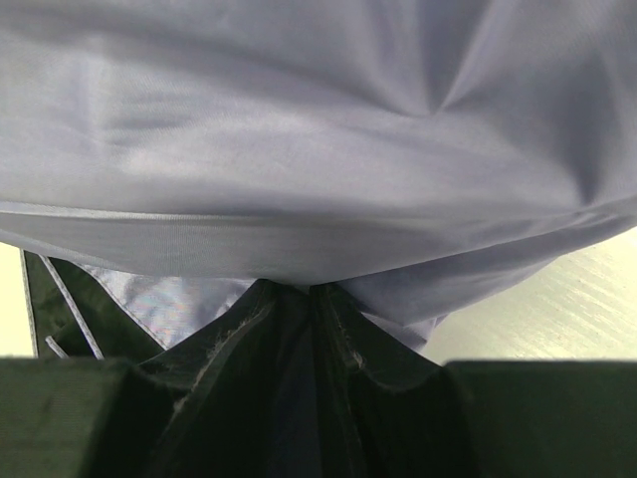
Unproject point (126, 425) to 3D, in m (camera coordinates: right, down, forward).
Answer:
(-0.016, 0.016, 0.035)

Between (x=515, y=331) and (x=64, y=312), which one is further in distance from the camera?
(x=64, y=312)

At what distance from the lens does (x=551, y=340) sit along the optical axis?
14.8cm

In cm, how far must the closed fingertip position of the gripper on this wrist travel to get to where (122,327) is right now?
7.7

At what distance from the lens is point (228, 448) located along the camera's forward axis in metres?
0.065

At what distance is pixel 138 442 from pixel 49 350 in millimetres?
175

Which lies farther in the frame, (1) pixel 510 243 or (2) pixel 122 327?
(2) pixel 122 327

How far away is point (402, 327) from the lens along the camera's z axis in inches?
5.83

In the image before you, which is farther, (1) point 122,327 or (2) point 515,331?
(1) point 122,327

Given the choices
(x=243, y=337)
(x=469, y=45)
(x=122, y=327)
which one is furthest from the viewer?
(x=122, y=327)

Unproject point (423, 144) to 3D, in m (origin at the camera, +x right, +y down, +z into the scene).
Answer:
(0.031, -0.028, 0.130)

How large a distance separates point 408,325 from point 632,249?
7.4cm

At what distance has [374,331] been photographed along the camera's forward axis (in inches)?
3.83

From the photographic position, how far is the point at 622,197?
13.3cm

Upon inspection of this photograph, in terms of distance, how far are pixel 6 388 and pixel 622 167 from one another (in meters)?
0.156

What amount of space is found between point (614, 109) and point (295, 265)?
0.350 ft

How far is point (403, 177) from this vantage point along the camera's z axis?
128 mm

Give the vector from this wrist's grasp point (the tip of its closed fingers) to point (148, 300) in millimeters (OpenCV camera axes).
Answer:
(-57, 6, 13)

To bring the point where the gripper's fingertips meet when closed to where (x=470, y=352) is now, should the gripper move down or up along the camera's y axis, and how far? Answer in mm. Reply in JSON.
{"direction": "down", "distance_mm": 22}

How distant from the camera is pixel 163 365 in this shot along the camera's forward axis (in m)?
0.074

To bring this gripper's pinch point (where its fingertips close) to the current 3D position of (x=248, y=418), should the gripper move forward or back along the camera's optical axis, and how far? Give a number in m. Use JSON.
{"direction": "back", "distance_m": 0.066}

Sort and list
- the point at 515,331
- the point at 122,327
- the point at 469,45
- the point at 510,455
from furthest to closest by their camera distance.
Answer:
the point at 122,327 → the point at 515,331 → the point at 469,45 → the point at 510,455

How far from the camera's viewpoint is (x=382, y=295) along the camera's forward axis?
144 millimetres

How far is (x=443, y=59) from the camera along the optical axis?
5.08 inches

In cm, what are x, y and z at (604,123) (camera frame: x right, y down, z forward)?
(8.5, -3.4, 13.0)

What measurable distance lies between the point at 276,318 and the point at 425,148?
0.067 metres

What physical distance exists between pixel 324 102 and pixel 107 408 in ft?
0.379
